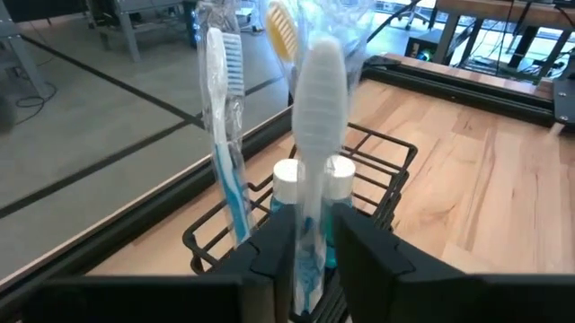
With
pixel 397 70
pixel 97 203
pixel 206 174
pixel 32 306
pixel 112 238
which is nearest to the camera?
pixel 32 306

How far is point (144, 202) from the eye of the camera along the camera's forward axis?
0.890ft

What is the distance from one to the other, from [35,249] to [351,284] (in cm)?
161.4

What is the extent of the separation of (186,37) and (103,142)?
2.271 metres

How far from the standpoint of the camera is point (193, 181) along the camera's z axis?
0.296 m

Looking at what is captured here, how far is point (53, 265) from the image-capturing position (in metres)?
0.221

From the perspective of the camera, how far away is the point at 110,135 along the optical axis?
1.920m

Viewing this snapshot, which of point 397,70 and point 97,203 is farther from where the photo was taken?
point 97,203

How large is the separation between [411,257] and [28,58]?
119.87 inches

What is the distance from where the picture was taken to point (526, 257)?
0.254 m

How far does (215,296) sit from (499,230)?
1.074ft

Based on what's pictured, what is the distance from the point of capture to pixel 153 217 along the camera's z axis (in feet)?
0.875

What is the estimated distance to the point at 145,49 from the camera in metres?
3.226

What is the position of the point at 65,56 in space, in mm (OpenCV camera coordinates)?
(-2369, -1135, 3036)

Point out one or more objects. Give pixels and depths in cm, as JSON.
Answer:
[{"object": "white wrapped toothbrush", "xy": [319, 90], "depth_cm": 8.6}, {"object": "upright wrapped toothbrush", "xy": [225, 108], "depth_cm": 14.1}]

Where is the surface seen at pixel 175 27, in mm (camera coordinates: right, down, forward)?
(-1386, -1671, 3519)

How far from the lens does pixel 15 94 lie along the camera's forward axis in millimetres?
2331

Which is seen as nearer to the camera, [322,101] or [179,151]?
[322,101]
